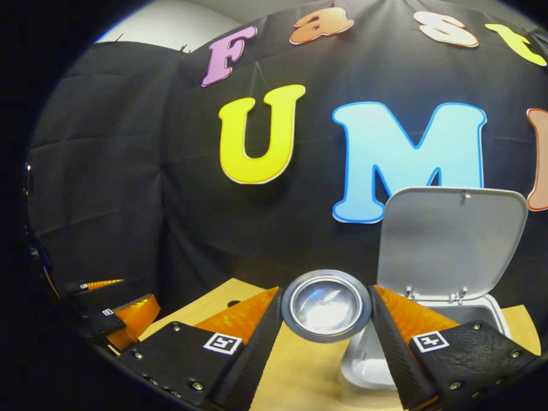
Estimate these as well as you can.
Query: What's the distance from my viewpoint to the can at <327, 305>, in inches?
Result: Approximately 4.3 in.
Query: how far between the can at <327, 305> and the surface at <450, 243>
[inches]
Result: Just about 6.8 in.
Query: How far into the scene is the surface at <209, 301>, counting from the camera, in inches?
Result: Its depth is about 24.2 in.
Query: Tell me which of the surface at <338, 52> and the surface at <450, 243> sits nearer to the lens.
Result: The surface at <450, 243> is the nearer one.
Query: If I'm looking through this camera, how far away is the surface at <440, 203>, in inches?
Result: Depth: 6.2 in.
